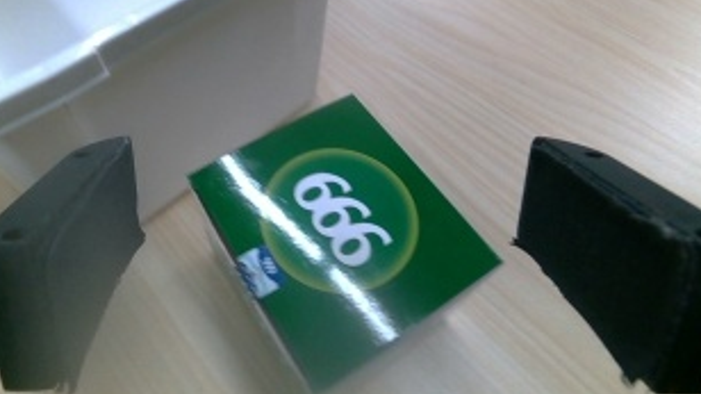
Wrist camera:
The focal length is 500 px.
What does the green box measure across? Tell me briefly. Approximately 2.9 inches.
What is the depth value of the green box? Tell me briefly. It's 6.5 inches away.
